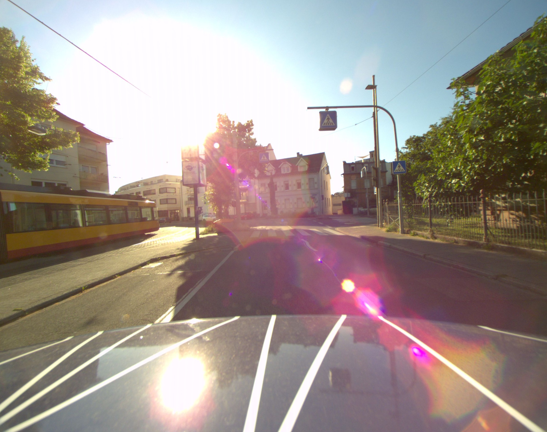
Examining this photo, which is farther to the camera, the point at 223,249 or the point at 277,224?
the point at 277,224

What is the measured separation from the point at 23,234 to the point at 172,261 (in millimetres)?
6923

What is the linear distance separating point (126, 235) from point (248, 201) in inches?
1234

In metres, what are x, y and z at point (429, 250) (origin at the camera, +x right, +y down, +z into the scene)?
(5.31, 1.15, 7.03)

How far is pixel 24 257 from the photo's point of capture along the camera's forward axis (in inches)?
338

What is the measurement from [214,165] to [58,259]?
12642mm

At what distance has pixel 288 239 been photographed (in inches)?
455

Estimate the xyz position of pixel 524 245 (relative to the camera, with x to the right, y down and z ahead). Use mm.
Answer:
(7107, 840, 5856)

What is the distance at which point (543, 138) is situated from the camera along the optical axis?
432 cm

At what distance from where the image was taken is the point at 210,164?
19051 millimetres

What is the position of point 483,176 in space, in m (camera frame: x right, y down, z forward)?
(6.13, -1.16, 6.00)

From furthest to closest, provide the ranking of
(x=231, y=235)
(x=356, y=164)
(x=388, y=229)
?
(x=356, y=164) > (x=231, y=235) > (x=388, y=229)

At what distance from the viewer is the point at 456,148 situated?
7.38m

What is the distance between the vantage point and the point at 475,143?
5.96 m

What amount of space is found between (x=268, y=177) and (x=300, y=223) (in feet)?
79.2

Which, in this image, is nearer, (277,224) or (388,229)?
(388,229)

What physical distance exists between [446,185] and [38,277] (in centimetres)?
1377

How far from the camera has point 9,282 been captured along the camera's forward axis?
20.1 feet

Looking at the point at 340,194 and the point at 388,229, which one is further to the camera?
the point at 340,194

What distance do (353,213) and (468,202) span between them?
30.9 meters

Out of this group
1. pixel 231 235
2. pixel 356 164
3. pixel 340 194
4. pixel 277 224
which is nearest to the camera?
pixel 231 235

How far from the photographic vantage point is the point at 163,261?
736 centimetres

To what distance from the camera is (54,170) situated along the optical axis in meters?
22.8
